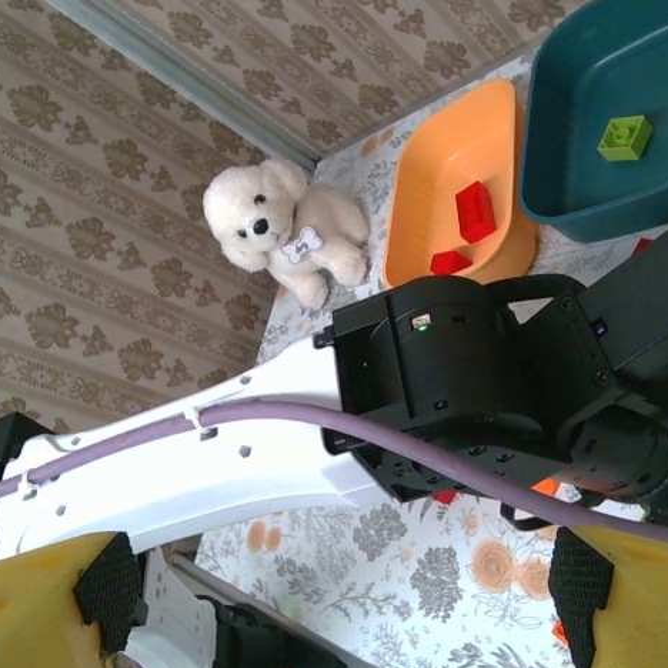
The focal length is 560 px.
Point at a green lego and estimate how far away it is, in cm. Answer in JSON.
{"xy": [627, 136], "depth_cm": 48.4}
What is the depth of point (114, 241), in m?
0.845
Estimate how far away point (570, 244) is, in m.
0.520
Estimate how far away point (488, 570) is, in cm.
45.9
